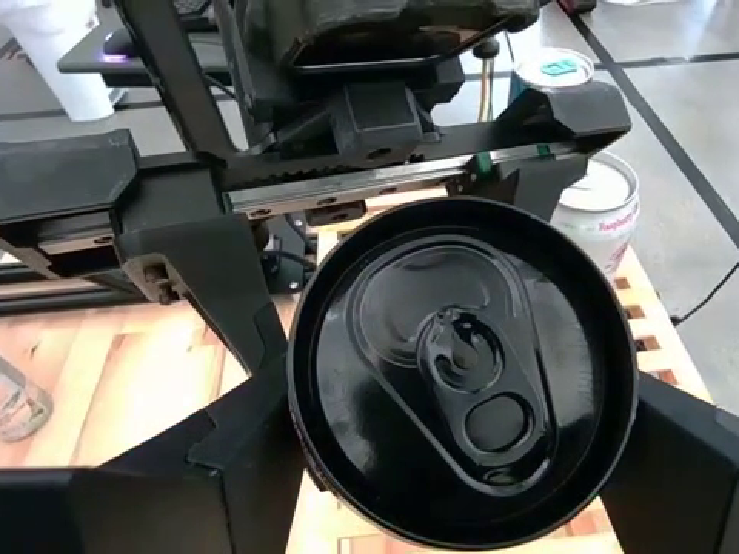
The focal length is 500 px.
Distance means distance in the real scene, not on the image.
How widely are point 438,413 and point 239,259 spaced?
0.067 meters

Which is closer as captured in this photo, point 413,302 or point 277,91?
point 413,302

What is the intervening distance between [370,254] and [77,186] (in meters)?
0.066

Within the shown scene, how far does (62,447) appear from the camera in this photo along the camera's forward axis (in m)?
0.510

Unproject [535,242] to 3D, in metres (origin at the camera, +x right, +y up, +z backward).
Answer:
(0.029, 0.006, -0.087)

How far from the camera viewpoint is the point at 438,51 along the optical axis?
13.1 cm

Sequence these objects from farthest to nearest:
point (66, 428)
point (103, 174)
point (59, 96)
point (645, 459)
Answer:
point (59, 96)
point (66, 428)
point (103, 174)
point (645, 459)

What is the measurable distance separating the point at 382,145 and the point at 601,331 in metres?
0.077

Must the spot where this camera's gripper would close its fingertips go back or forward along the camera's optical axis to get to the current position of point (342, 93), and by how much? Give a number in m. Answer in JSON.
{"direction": "forward", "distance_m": 0.023}

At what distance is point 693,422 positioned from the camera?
67 millimetres

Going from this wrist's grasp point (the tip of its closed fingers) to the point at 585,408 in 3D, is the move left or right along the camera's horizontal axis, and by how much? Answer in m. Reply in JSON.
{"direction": "right", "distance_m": 0.018}

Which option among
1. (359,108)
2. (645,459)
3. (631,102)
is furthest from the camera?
(631,102)

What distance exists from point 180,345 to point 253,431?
21.48 inches

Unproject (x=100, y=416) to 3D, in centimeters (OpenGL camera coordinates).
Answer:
(-27.4, -14.3, -52.7)

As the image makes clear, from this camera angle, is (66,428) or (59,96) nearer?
(66,428)

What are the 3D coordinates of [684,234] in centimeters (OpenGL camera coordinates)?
(112.5, 15.2, -170.6)

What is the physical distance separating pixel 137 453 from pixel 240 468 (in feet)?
0.042

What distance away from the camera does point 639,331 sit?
13.26 inches

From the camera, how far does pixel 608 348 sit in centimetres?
8.1

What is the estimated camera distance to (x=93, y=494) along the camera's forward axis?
41 mm

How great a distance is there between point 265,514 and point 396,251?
1.82 inches

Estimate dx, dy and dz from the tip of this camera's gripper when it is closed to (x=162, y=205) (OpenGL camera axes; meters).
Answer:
(-0.064, 0.035, -0.008)

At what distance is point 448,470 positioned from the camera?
7.5cm

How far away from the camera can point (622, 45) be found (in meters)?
2.646

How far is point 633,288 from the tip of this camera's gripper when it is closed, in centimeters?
31.1

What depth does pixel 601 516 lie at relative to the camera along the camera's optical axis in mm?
265
